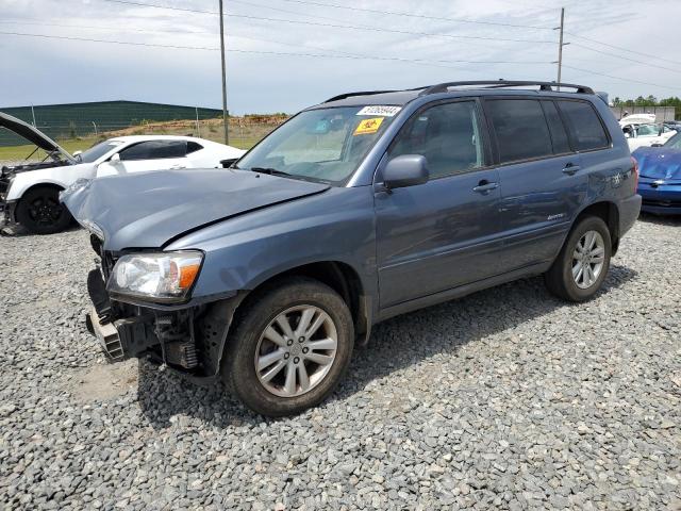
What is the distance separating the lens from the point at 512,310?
14.7ft

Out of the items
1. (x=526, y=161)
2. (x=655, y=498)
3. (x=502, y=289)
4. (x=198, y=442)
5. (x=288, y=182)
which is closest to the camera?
(x=655, y=498)

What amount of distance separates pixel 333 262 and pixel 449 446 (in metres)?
1.20

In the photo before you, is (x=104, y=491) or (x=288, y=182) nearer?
(x=104, y=491)

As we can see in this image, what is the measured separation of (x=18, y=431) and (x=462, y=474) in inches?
94.8

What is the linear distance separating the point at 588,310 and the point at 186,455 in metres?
3.54

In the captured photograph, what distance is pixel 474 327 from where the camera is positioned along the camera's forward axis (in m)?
4.14

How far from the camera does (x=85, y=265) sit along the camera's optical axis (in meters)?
6.08

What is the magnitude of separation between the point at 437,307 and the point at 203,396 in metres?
2.23

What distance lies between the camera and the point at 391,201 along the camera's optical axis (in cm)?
314

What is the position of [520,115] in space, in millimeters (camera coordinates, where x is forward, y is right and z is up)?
(4016, 1423, 1104)

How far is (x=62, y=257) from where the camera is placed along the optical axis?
21.5ft

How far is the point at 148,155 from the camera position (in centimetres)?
878

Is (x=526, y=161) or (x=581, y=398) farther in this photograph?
(x=526, y=161)

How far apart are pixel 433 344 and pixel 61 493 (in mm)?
2526

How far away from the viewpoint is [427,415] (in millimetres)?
2959

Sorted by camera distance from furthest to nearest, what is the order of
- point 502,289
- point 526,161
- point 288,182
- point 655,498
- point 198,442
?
point 502,289, point 526,161, point 288,182, point 198,442, point 655,498

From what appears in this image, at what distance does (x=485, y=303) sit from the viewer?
15.2 feet

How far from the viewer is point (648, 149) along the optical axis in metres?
9.23

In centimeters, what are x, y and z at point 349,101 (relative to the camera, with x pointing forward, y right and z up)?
(392, 7, 119)

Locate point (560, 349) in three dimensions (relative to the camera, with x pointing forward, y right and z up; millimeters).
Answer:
(3756, 1621, -695)

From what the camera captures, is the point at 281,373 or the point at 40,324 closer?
the point at 281,373

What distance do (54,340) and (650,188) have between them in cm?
850
